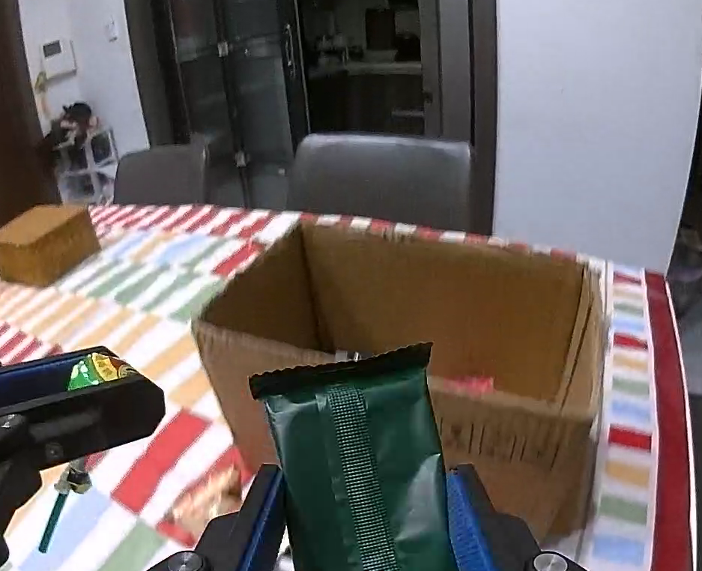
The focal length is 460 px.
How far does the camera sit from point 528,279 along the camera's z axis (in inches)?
12.37

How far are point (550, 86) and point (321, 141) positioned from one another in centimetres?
73.3

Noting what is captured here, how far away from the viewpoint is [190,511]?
0.932 feet

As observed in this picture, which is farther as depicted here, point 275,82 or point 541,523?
point 275,82

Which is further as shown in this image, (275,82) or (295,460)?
(275,82)

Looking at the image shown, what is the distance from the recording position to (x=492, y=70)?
1.213 meters

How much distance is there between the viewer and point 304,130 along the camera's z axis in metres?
1.729

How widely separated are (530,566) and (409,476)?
4.8 cm

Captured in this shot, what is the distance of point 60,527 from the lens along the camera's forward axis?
0.984 feet

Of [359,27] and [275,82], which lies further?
[359,27]

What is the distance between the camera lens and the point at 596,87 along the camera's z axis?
1084mm

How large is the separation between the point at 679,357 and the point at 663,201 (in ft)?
3.233

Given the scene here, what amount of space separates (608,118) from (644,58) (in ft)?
0.730

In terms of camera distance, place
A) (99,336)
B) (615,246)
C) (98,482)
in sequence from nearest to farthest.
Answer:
1. (98,482)
2. (99,336)
3. (615,246)

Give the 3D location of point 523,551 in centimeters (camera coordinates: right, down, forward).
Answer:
(3.4, 5.1, 7.4)

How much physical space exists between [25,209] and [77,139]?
478 millimetres

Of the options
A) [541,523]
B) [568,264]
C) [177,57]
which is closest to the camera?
[541,523]

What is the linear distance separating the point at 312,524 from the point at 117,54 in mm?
2357

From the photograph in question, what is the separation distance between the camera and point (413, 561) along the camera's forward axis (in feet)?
0.329

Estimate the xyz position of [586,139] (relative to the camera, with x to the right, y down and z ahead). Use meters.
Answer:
(0.671, -0.448, 1.177)

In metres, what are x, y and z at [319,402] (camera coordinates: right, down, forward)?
(-0.009, 0.031, 0.122)

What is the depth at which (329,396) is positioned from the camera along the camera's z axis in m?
0.123

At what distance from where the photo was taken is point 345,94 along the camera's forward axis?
11.556ft
